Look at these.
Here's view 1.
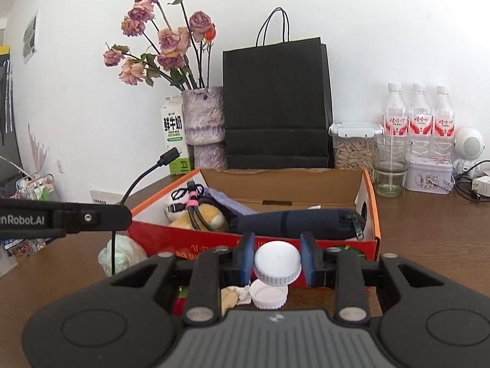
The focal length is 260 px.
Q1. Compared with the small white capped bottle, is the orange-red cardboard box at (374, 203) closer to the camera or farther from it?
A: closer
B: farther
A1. B

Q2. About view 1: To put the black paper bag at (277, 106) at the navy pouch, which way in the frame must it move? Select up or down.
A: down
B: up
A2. A

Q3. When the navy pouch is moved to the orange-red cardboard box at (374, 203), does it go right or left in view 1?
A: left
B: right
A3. B

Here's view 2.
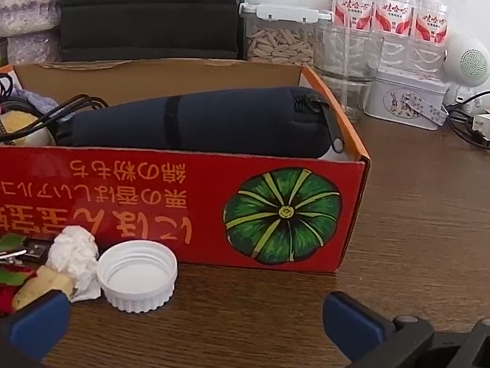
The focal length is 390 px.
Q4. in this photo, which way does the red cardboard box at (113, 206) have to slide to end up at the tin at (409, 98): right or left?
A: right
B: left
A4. A

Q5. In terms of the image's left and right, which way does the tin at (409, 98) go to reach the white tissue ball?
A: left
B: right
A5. A

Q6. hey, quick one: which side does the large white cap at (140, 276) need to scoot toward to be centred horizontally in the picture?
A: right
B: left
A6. A

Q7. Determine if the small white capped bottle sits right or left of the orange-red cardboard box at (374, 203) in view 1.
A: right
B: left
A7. B

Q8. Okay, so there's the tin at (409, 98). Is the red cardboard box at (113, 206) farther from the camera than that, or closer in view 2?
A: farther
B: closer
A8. B

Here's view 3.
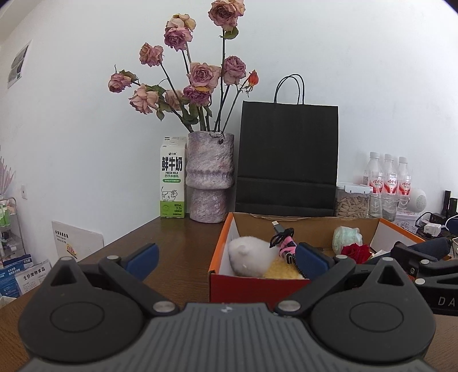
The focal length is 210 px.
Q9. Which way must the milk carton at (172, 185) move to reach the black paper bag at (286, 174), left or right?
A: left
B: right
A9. B

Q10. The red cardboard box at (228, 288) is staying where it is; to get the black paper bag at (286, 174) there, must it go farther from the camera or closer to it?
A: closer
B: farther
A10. A

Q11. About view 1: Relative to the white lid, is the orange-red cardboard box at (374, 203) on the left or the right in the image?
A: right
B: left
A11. A

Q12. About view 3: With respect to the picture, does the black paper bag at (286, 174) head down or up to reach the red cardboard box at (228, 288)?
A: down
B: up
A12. A

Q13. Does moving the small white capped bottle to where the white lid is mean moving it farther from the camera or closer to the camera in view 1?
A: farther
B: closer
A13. A

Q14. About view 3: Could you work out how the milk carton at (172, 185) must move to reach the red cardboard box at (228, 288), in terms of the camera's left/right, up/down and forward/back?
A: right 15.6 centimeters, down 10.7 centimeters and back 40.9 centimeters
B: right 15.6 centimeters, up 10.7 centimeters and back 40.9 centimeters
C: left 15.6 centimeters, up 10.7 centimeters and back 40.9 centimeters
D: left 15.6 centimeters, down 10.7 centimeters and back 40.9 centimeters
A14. A

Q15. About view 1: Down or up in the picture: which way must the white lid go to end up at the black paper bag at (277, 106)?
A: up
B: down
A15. A

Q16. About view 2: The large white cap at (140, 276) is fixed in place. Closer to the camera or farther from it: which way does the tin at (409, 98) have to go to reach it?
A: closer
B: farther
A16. A

